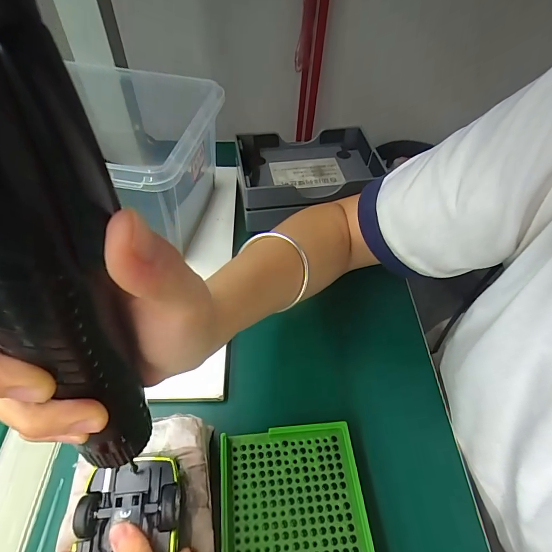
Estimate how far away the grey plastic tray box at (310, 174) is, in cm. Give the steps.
Edge pixels: (237, 170), (386, 170)
True size ≈ 17.1 cm
Size in the image = 386 - 237 = 149 px
Focal length ≈ 370 px
Distance from the camera = focal length * true size / size in the image = 370 * 17.1 / 149 = 42.5 cm
